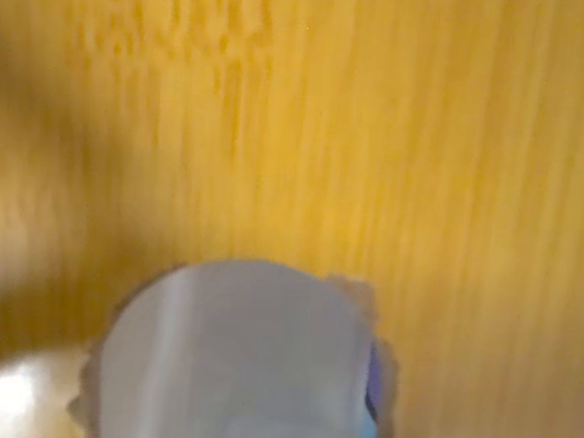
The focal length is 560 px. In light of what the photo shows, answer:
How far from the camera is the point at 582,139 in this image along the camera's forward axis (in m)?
0.091

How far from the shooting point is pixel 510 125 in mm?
90

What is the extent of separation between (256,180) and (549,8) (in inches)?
1.82

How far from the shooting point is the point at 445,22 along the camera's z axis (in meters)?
0.086

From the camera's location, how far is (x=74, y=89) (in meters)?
0.077

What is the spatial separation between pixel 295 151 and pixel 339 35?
16mm

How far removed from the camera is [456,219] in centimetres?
9.0

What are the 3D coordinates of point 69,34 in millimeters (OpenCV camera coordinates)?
(-31, -24, 76)

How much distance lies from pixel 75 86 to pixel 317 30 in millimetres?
35

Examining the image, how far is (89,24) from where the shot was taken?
76 mm

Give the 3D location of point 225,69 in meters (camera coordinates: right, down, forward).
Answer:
(-0.010, -0.020, 0.081)

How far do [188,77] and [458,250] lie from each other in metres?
0.047

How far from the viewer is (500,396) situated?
0.090 m

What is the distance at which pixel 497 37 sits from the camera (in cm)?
8.7

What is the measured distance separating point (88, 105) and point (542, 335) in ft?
0.247

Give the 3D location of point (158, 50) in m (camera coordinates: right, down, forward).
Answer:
(-0.019, -0.022, 0.079)

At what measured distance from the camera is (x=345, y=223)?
3.42 inches

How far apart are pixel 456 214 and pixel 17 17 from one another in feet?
0.224
